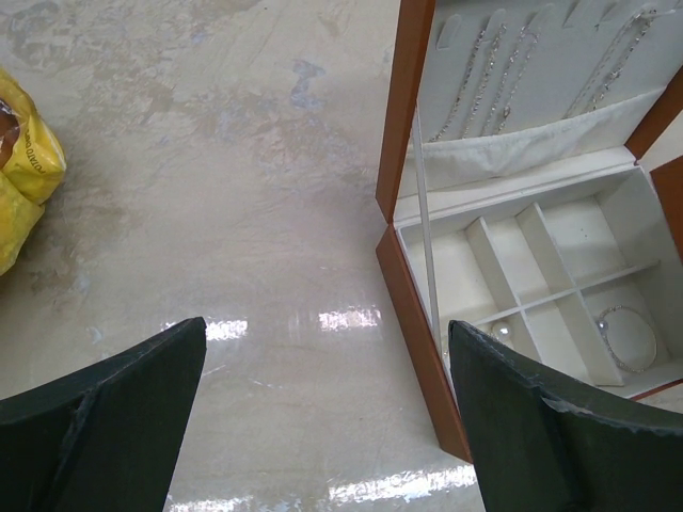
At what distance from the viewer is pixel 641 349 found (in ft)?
1.18

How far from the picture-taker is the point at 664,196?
1.027 feet

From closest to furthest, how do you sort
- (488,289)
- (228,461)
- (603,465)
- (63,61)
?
(603,465), (228,461), (488,289), (63,61)

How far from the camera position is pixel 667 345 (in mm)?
361

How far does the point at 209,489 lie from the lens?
11.70 inches

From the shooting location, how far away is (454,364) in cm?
13.9

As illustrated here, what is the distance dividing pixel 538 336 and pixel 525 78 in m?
0.21

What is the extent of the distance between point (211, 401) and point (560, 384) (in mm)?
283

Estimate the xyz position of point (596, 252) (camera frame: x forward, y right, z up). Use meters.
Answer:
(0.378, 0.227, 0.007)

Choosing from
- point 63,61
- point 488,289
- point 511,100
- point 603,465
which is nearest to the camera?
point 603,465

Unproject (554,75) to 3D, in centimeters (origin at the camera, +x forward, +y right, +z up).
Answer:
(25.6, 12.8, 11.5)

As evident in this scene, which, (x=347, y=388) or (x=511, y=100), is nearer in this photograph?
(x=511, y=100)

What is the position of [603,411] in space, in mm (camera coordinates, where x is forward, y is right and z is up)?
(70, 43, -26)

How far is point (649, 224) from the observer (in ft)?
1.12

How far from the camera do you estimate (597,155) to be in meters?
0.34

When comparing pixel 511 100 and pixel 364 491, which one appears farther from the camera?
pixel 364 491

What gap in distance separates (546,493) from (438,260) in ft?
0.95

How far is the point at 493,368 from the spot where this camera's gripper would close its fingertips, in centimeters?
6.3

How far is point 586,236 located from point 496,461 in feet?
1.13

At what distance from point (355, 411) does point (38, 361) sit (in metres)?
0.24

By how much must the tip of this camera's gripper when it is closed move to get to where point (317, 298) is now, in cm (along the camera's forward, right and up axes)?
(19.7, -1.7, -0.8)

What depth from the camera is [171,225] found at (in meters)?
0.35

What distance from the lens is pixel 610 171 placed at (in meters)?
0.34

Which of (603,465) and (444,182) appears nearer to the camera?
(603,465)

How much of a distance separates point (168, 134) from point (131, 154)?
0.117 ft

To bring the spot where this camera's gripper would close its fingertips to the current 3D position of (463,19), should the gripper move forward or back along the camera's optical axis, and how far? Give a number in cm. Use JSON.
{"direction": "forward", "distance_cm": 5.3}

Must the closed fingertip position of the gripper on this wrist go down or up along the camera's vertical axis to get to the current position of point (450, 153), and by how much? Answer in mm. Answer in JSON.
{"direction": "up", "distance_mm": 96}
